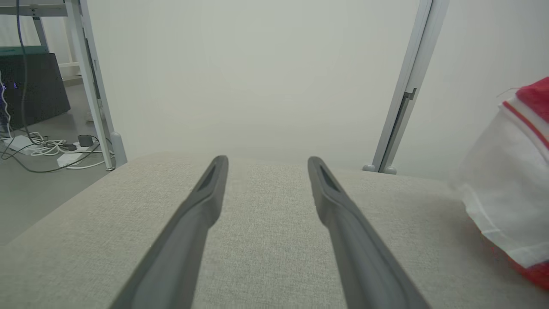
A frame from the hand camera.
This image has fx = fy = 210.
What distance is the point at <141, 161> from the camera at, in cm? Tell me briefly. From the viewpoint of this photo, the point at <141, 161> is 42.9cm away.
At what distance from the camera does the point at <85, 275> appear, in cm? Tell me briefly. The range from the camera to the point at <85, 275> is 19.7cm.
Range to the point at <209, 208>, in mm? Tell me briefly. Measured from the camera, the point at <209, 208> is 79mm away.
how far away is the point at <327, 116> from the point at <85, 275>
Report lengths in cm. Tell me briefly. The real-world distance between the point at <85, 275> and the point at <327, 116> is approximately 62.1cm.
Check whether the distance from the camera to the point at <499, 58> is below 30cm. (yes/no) No
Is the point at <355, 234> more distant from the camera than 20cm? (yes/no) No
